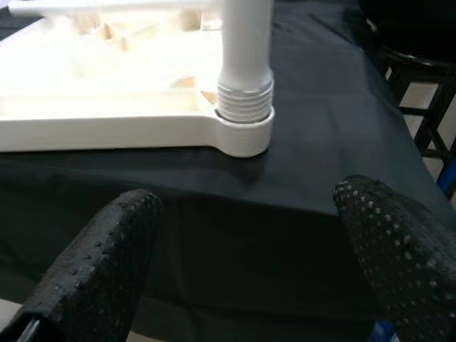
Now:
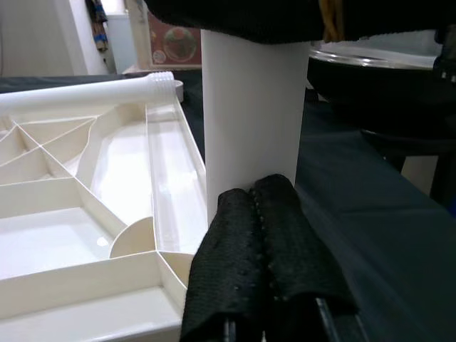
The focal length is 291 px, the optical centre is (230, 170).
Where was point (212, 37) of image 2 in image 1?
out of view
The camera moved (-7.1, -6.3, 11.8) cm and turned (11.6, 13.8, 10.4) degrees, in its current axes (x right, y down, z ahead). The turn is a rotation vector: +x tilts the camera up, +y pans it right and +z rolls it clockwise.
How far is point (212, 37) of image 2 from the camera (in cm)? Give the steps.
Same point in image 1: out of view, so can't triangulate
Estimated depth ≈ 8.4 cm
